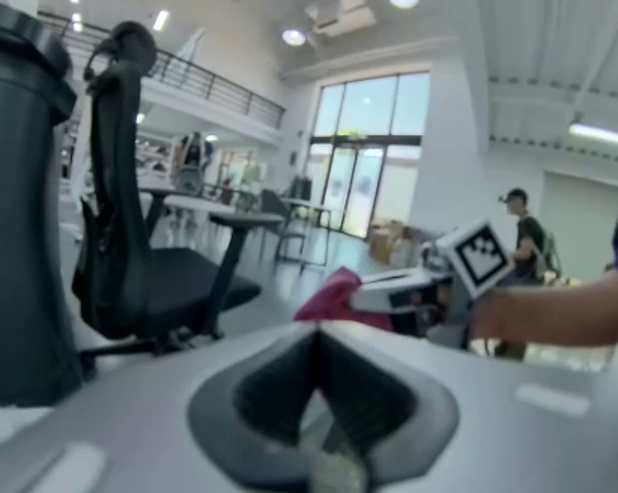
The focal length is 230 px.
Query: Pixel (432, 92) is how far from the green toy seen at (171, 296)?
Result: No green toy in view, so I can't say.
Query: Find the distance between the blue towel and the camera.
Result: No blue towel in view, so I can't say.
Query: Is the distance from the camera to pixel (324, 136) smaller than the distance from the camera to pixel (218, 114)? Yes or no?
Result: No
